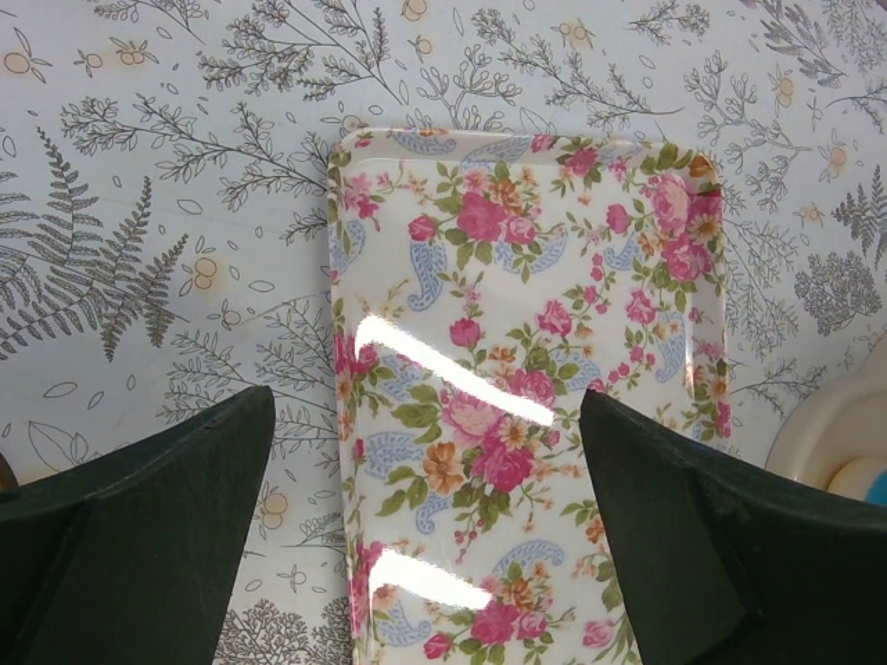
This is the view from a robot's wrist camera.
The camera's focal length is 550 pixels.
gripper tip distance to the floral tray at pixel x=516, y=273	5.6 inches
